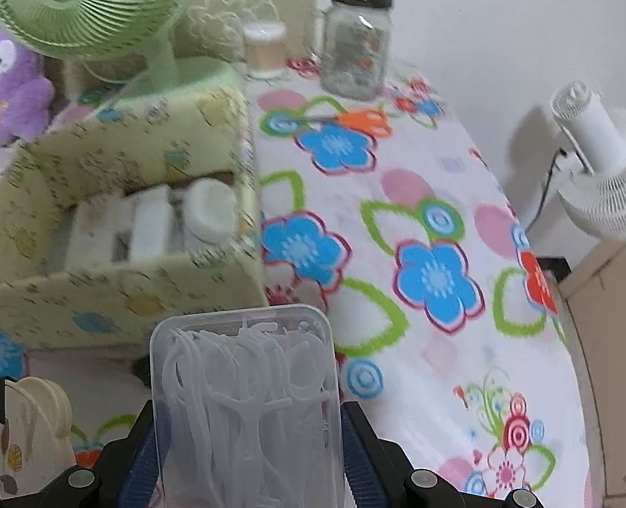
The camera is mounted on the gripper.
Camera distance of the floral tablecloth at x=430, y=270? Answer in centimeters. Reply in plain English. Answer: The depth of the floral tablecloth at x=430, y=270 is 28.0 centimeters.
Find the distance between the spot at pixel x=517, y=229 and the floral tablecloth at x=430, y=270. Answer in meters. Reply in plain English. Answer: Measured point to point, the spot at pixel x=517, y=229 and the floral tablecloth at x=430, y=270 are 0.128 meters apart.
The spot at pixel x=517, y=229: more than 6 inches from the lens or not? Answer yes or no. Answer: Yes
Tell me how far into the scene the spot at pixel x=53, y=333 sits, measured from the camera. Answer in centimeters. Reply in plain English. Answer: Seen from the camera, the spot at pixel x=53, y=333 lies at a depth of 18.7 centimeters.
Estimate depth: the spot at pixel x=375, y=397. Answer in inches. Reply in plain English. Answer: The spot at pixel x=375, y=397 is at a depth of 8.6 inches.
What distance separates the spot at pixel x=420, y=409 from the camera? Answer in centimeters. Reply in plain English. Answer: In this image, the depth of the spot at pixel x=420, y=409 is roughly 21.6 centimeters.
